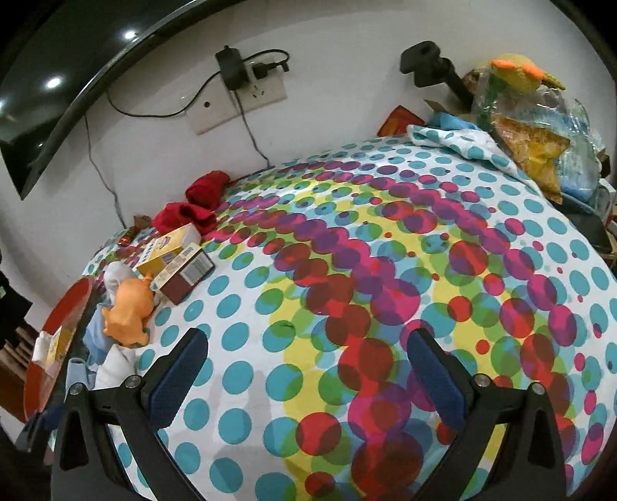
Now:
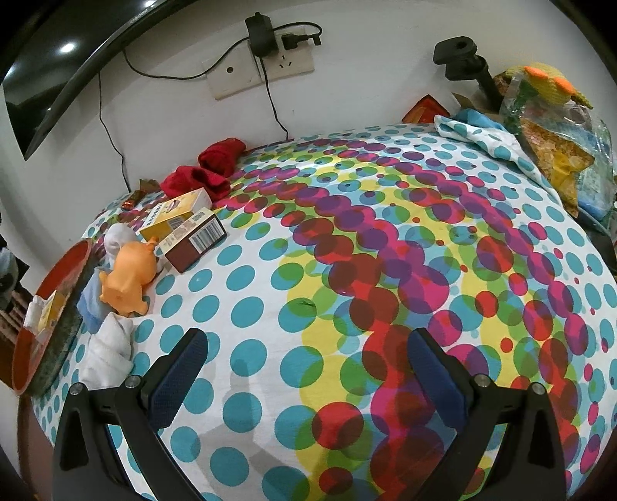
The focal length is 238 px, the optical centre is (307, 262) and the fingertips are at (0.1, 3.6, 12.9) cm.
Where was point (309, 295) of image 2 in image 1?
[289, 317]
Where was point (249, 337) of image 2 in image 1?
[238, 359]
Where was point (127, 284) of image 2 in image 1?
[128, 318]
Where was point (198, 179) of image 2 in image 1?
[186, 214]
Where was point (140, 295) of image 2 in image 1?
[140, 328]
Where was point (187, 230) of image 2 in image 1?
[178, 265]
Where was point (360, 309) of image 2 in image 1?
[335, 326]
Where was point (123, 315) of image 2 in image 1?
[126, 346]
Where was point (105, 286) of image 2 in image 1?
[108, 321]
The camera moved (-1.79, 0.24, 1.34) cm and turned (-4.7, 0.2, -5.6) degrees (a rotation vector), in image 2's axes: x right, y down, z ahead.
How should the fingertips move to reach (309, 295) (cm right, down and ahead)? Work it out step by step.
Same point in image 1: (289, 317)
Lens distortion: small
With the camera's turn undone = (289, 317) rotated by (4.7, -0.2, 5.6) degrees = (284, 295)
Parallax in x = 284 - 309 = -25 px
Pixels from centre = 284 - 307 = -23 px
Depth = (focal length · move right - pixels from centre · move ahead) / parallax = (238 · (-1.79) - (-23) · 1.34) / (-25) = (-426.02 - (-30.82)) / (-25) = -395.2 / (-25) = 15.8 cm
Right of the camera = (x - centre x) · depth / focal length = (309 - 307) · 15.8 / 238 = 0.1 cm
Down from the camera = (y - centre y) · depth / focal length = (295 - 262) · 15.8 / 238 = 2.2 cm
Offset = (right, down, depth) - fingertips = (0.1, 2.2, 15.8) - (0.1, 3.6, 12.9) = (0.0, -1.4, 2.9) cm
Between the fingers? no
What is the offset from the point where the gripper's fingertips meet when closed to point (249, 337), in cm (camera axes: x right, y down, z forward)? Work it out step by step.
Same point in image 1: (238, 359)
Lens distortion: too large to triangulate
Depth ≈ 14.3 cm
Right of the camera ≈ -3.7 cm
Down from the camera ≈ 4.8 cm
Offset = (right, down, depth) - fingertips = (-3.7, 4.8, 14.3) - (0.1, 3.6, 12.9) = (-3.8, 1.2, 1.4) cm
Between the fingers? maybe
